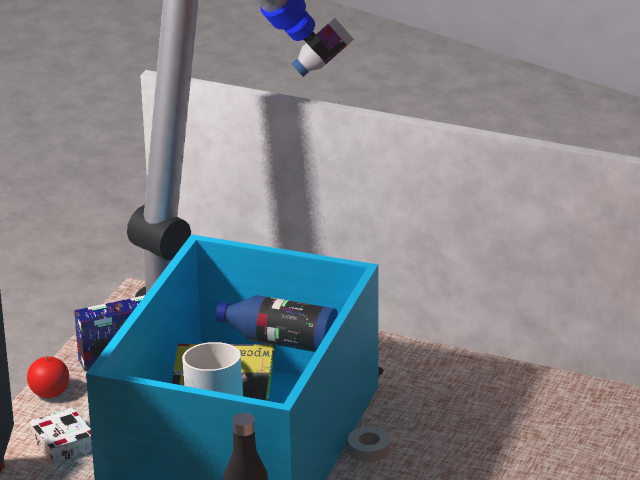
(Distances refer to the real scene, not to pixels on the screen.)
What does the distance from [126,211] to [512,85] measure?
3.984 feet

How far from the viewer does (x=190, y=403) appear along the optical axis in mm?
3142

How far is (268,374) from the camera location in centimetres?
333.4

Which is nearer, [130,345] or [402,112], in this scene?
[130,345]

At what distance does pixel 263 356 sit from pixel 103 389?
27.8 cm

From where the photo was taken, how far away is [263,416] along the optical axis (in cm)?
311.1

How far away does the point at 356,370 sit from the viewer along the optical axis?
11.121 feet

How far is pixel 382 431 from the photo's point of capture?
3394 mm

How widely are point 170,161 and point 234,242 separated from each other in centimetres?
18.8

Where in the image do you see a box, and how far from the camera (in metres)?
(61, 435), 3.381 metres

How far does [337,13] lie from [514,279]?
3.154 m

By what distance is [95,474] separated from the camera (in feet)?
10.708

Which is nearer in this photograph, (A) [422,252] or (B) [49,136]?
(A) [422,252]

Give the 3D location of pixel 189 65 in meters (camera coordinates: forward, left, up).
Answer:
(3.525, 0.201, 0.269)

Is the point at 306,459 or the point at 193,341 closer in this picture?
the point at 306,459

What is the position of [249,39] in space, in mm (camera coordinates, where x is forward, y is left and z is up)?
(6567, 203, 576)

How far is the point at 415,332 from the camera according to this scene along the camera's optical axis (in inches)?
148.84

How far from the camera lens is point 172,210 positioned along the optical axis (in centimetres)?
361.0
